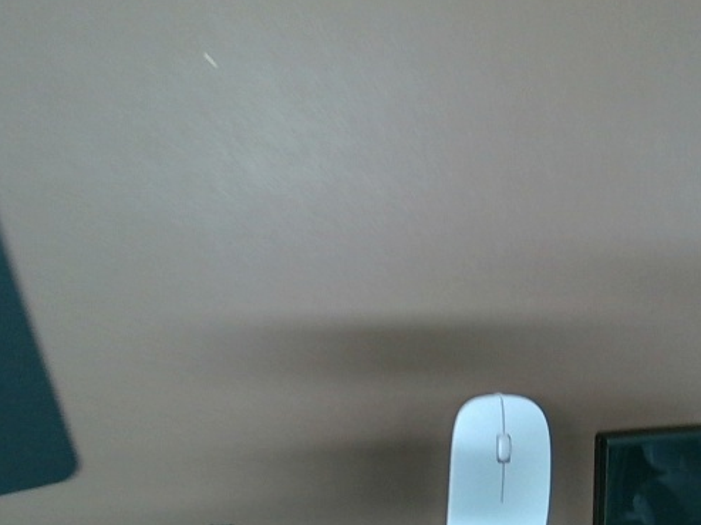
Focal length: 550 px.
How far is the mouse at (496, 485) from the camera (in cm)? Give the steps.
True size: about 5.9 cm
Endpoints: (450, 483), (549, 489)
Size in pixels = sqrt((549 - 450)^2 + (489 - 483)^2) = 99 px
Distance = focal length * true size / size in pixels = 550 * 5.9 / 99 = 32.8 cm
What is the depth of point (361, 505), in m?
0.324
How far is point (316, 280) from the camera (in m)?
0.297
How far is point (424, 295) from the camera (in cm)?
30.7
